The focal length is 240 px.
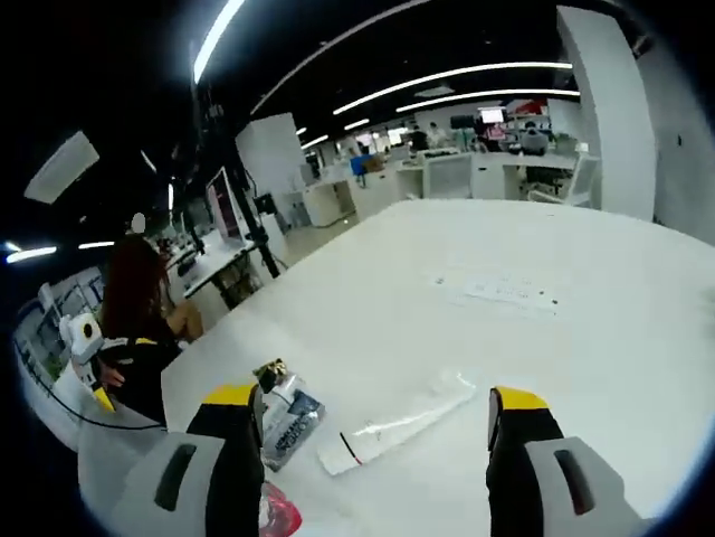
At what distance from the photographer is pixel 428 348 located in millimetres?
323

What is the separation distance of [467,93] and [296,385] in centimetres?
647.4

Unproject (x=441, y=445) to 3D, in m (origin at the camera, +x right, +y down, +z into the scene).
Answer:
(0.074, 0.176, 0.196)

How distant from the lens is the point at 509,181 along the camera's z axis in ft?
6.786

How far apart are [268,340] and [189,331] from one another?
140.7 centimetres

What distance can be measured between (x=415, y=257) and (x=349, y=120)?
5727 millimetres

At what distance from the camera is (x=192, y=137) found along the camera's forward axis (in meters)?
0.345

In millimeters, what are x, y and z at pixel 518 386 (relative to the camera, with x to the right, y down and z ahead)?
(176, 129, 222)

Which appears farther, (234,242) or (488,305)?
(234,242)

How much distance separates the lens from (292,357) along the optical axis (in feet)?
1.241

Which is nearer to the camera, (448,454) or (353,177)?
(448,454)

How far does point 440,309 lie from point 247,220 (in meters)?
0.707

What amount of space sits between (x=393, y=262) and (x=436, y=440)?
42.8 centimetres

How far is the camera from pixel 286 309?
1.712ft

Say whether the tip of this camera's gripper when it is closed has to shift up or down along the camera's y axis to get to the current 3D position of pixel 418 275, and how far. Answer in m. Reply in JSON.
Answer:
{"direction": "up", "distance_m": 0.062}

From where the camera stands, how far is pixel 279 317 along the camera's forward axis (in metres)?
0.499

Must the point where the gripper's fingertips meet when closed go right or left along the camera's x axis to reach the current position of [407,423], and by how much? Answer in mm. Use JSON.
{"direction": "right", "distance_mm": 28}

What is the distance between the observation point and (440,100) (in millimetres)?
4382

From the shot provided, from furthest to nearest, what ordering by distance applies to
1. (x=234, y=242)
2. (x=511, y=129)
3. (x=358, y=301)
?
(x=511, y=129), (x=234, y=242), (x=358, y=301)

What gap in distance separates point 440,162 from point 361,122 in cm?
459.3

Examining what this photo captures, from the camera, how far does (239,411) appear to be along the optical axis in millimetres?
71

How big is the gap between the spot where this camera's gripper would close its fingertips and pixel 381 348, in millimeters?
226

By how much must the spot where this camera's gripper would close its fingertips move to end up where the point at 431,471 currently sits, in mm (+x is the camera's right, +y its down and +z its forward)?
(49, 139, 46)

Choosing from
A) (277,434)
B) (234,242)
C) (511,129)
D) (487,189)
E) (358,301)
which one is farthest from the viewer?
(511,129)

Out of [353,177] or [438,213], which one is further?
[353,177]

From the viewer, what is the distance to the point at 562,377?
202 mm

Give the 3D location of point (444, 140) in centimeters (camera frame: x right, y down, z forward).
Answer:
(166.8, -321.1, 462.3)
